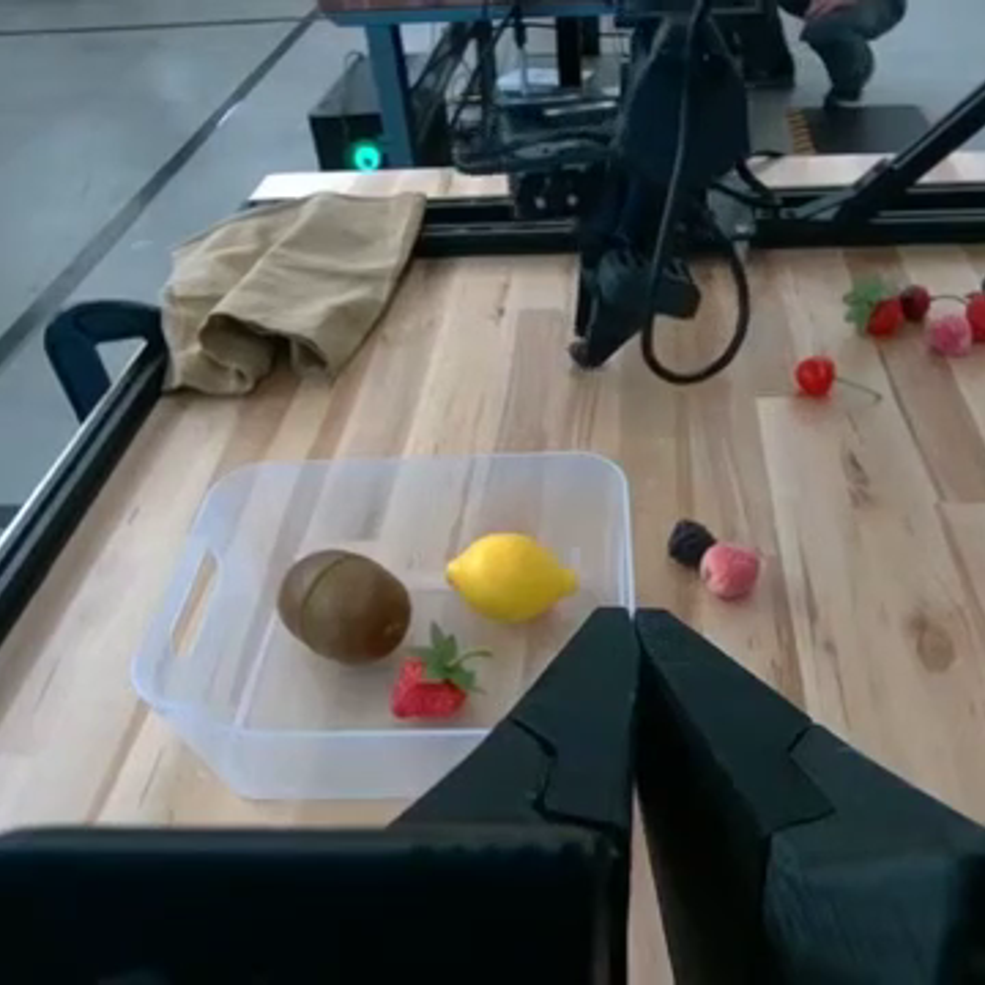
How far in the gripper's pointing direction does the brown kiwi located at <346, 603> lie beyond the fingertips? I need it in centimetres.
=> 26.8 centimetres along the approach axis.
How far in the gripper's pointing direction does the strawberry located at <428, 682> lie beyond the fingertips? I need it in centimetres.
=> 26.4 centimetres along the approach axis.
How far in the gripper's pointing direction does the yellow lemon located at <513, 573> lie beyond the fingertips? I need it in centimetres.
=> 29.3 centimetres along the approach axis.
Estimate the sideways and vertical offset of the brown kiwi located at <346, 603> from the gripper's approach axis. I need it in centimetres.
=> Aligning the claw with the brown kiwi located at <346, 603> in the gripper's own frame takes 11.1 centimetres to the left and 12.7 centimetres down.
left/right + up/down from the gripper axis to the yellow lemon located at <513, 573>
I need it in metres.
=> Move 0.036 metres to the left and 0.123 metres down.
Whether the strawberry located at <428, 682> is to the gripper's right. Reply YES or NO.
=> NO.
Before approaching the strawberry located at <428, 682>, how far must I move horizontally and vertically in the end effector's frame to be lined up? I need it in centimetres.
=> The in-plane displacement from the gripper axis to the strawberry located at <428, 682> amounts to 7.5 centimetres to the left and 16.6 centimetres down.
